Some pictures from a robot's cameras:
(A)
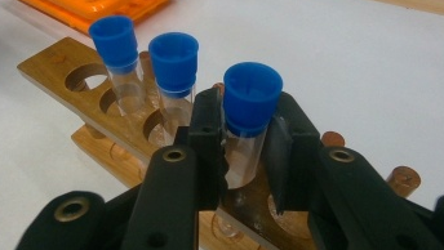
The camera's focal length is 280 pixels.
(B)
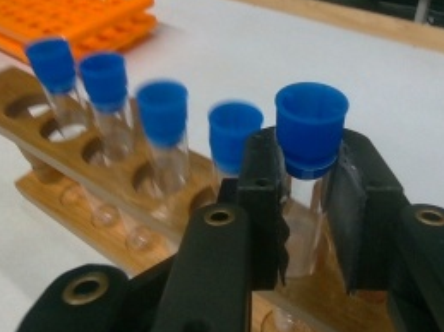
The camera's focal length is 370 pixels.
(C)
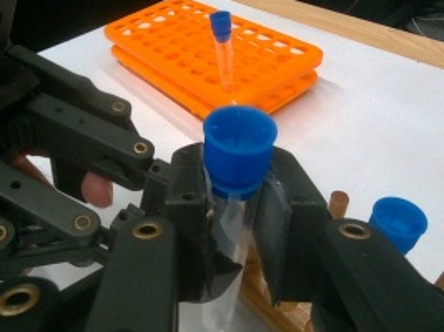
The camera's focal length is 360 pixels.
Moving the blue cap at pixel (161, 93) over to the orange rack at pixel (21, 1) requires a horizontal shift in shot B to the left.
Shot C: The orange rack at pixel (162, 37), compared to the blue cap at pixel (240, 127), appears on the left side in the image.
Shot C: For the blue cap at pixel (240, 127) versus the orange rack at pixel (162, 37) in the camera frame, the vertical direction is down.
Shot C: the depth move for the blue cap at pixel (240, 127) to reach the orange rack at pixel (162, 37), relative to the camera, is farther
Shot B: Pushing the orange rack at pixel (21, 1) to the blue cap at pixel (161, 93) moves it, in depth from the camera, closer
